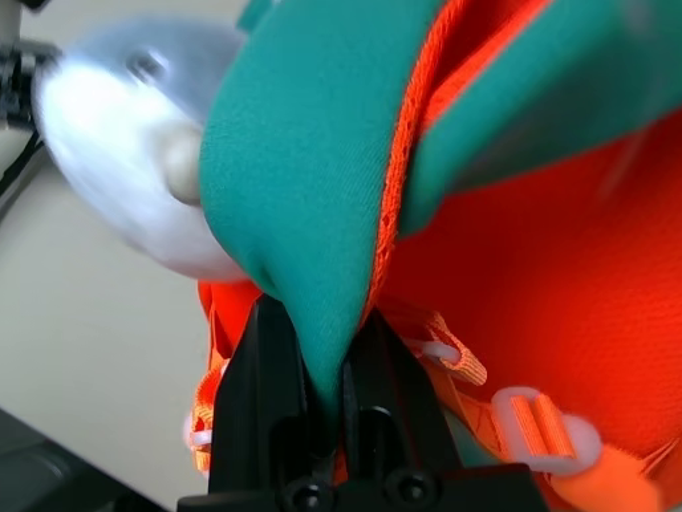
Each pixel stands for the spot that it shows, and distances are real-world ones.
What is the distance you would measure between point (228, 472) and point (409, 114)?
0.199ft

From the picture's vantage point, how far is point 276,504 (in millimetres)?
65

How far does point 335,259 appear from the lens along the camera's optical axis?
0.09m

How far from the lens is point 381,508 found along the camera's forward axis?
6.6cm

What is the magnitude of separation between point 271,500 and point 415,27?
7.3cm

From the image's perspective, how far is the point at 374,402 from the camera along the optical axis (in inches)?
3.30

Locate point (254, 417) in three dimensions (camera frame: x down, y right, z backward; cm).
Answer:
(2.5, -1.4, -8.0)

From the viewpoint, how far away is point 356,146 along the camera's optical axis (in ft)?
0.28

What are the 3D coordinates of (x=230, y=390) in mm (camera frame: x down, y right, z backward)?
(23, -19, -88)

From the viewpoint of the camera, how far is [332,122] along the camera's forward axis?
3.36 inches

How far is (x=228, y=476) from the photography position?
0.07 m

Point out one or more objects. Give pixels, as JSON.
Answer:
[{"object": "teal fabric", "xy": [317, 149]}]

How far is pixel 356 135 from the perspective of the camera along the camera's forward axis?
0.08 m
